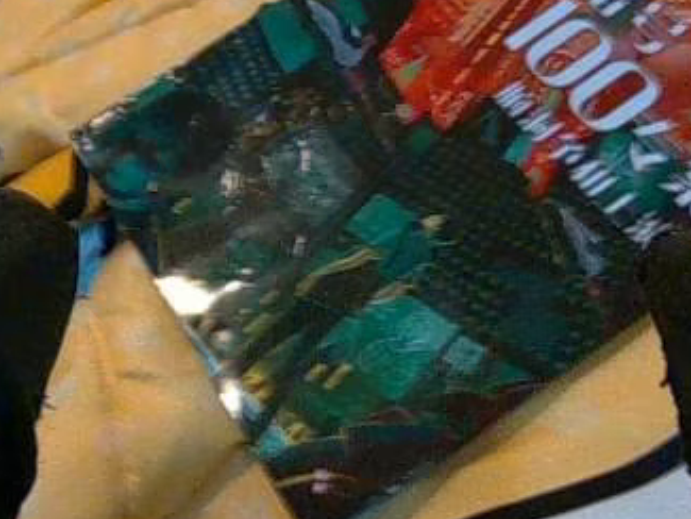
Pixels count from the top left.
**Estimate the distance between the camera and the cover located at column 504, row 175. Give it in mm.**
237

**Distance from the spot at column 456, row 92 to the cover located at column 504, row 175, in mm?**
31

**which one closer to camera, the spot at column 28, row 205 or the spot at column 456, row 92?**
spot at column 28, row 205

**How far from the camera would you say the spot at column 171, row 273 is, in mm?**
239

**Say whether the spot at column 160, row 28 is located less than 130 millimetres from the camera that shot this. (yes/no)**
No

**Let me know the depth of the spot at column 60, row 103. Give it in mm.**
278

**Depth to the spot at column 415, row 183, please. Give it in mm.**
240

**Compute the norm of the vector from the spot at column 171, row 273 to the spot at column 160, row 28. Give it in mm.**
96

